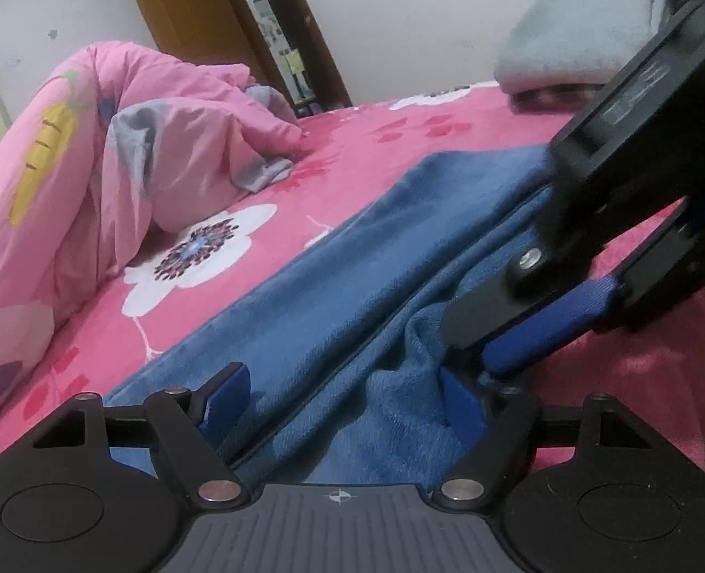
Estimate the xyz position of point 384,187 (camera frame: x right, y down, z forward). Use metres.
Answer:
(0.034, -0.106, 0.437)

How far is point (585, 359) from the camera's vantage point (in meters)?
0.155

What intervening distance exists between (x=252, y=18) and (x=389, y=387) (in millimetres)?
2879

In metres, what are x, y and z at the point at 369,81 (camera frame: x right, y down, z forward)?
(0.090, -1.006, 1.871)

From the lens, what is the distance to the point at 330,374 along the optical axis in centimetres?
15.6

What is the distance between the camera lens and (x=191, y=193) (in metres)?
0.576

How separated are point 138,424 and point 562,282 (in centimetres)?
12.1

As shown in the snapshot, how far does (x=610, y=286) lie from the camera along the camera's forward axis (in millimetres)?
118

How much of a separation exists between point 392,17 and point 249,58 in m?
1.196

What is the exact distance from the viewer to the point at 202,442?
0.076 m

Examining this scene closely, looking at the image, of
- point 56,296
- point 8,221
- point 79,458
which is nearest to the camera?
point 79,458

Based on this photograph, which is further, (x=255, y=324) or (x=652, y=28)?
(x=652, y=28)

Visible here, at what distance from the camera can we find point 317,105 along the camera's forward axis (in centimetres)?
308.4

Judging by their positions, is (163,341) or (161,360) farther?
(163,341)

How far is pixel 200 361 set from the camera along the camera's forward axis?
0.724 feet

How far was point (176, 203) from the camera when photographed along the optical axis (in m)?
0.572

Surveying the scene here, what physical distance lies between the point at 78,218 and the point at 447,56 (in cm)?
149.5
